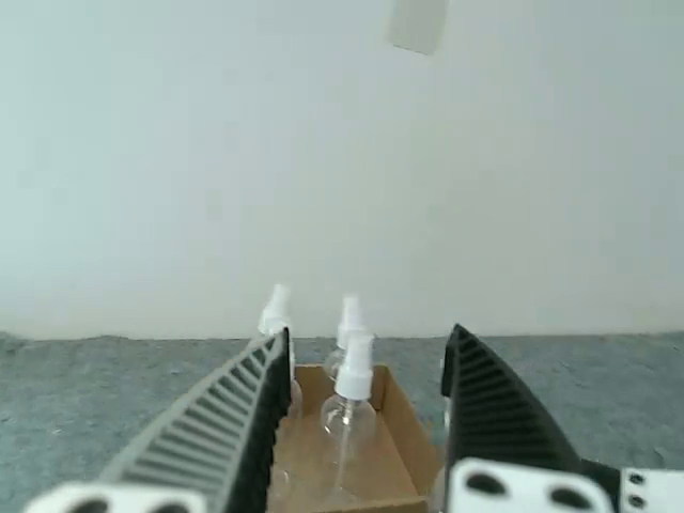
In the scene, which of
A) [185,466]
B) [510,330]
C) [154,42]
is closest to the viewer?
[185,466]

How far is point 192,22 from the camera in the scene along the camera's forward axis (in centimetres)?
46.7

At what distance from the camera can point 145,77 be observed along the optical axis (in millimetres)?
478

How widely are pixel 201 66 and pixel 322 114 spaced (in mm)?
132

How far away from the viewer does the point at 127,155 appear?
50.4cm

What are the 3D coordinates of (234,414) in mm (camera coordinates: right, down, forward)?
(-20, 29, 91)

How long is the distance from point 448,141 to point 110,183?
383 mm

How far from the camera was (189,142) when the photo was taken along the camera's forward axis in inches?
20.21

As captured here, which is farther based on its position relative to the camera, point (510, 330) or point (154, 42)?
point (510, 330)

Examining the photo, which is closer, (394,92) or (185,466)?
(185,466)

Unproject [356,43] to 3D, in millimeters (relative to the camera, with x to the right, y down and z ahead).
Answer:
(16, -229, 504)

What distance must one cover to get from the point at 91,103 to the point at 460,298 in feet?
1.657

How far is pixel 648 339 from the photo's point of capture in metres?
0.699

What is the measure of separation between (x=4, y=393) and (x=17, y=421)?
4.7cm

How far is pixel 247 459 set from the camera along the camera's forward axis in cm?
8.5

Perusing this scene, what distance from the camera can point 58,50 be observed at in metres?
0.456

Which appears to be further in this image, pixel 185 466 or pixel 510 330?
pixel 510 330

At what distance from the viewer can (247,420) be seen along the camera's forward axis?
9.0cm

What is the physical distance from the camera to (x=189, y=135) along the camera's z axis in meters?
0.510

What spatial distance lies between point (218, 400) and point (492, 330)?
0.667 metres

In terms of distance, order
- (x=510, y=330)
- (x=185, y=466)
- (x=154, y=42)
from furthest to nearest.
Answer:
(x=510, y=330), (x=154, y=42), (x=185, y=466)

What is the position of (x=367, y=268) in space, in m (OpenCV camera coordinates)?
(0.034, 0.008, 0.625)

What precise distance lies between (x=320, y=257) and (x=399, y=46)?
0.257 meters
